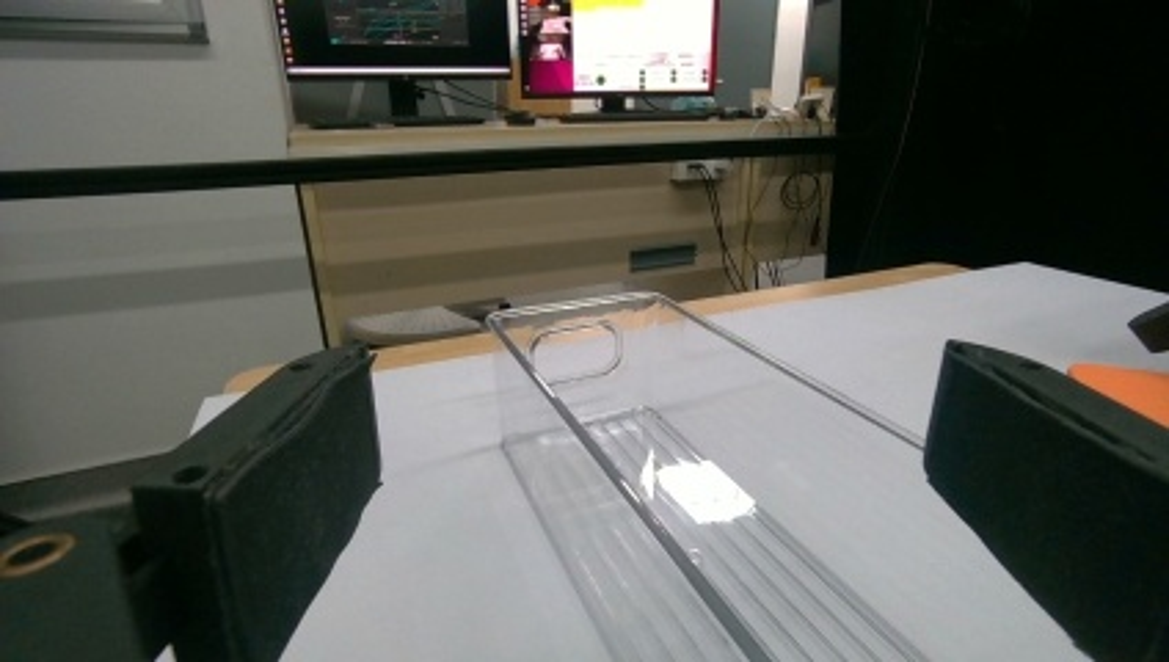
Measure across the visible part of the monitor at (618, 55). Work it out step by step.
True span ≈ 63.1 cm
Opposite edges: (519, 55), (715, 55)
Apparent span = 715 - 519 = 196 px
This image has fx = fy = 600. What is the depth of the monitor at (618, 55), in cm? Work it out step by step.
Distance = focal length × true span / apparent span = 600 × 63.1 / 196 = 193.2 cm
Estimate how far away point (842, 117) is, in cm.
148.8
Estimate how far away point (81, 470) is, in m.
1.304
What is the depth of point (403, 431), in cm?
34.2
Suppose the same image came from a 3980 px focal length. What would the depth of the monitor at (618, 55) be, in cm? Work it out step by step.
Distance = focal length × true span / apparent span = 3980 × 63.1 / 196 = 1281.3 cm
